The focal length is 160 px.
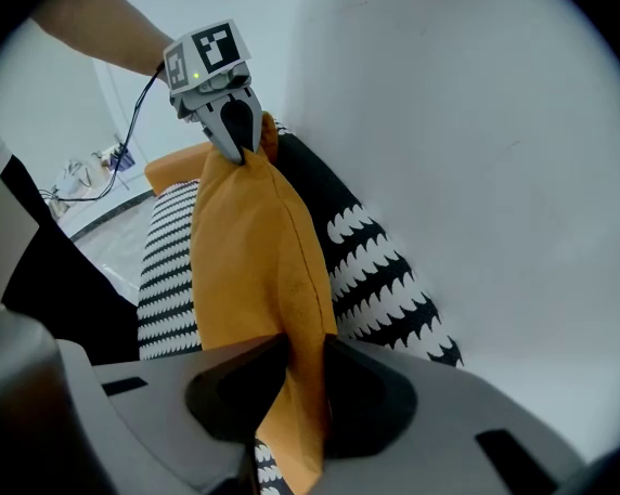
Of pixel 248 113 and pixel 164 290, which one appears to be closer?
pixel 248 113

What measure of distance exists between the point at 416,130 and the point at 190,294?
2.066ft

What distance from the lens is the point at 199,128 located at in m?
1.032

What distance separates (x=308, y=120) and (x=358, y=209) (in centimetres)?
31.5

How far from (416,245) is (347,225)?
0.357 ft

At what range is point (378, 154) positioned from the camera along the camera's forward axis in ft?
0.730

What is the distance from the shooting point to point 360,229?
25.0 centimetres

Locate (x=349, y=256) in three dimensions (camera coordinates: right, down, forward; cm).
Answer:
(6.2, 1.3, 25.1)

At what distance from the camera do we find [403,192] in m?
0.206

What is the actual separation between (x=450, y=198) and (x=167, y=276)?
718 mm

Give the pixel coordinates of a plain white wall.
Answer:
(479, 134)

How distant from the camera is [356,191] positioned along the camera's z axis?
0.294 meters

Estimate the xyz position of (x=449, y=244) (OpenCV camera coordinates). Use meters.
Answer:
(0.167, -0.005, 0.163)

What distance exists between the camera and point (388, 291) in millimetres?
207

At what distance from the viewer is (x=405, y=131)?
167mm

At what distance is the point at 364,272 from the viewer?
0.759ft

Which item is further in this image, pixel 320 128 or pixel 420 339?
pixel 320 128

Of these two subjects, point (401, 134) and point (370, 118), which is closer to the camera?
point (401, 134)
